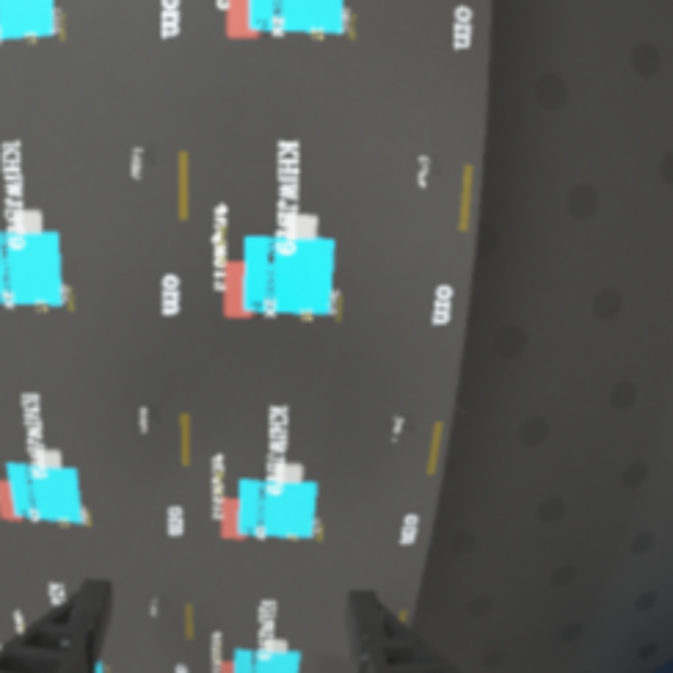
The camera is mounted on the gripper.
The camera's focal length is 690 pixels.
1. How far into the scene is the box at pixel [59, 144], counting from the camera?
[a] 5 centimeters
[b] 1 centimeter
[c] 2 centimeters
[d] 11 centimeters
d
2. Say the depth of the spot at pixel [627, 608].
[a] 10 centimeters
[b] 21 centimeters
b
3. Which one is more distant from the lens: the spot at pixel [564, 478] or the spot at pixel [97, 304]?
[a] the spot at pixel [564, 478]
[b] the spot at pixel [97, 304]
a
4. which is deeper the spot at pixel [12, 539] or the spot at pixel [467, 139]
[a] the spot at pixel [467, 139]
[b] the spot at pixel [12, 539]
b
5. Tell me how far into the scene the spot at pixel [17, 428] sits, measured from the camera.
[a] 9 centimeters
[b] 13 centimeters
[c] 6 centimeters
b
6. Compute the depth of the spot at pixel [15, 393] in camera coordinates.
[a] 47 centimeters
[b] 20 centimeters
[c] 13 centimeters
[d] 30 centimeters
c
